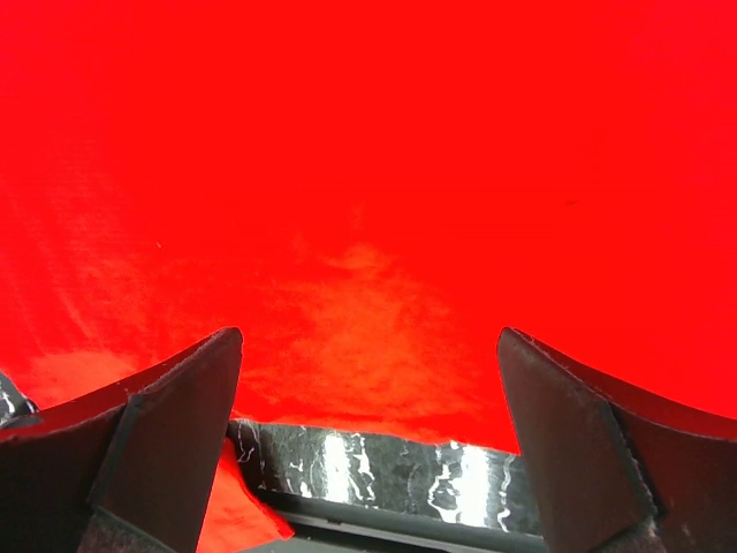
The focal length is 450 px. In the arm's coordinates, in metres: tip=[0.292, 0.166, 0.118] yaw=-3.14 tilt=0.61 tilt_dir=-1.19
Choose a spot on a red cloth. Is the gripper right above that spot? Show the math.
Red cloth: at (374, 187)
Where the gripper would land: (420, 257)
Error right in the picture ~ -0.025 m
Error up in the picture ~ 0.038 m
Picture right, in the arm's axes = (cos(yaw), sin(yaw)) = (cos(-3.14), sin(-3.14)) = (-1.000, -0.002)
Picture up, in the arm's axes = (-sin(yaw), cos(yaw)) = (0.002, -1.000)
Move = error right * picture right + error up * picture up = -0.025 * (-1.000, -0.002) + 0.038 * (0.002, -1.000) = (0.025, -0.038) m
Target = tip + move = (0.292, 0.166) + (0.025, -0.038) = (0.317, 0.128) m
Length of the move = sqrt(0.025**2 + (-0.038)**2) = 0.045 m
Lined up (within 0.02 m)? 0.045 >= 0.02, so no
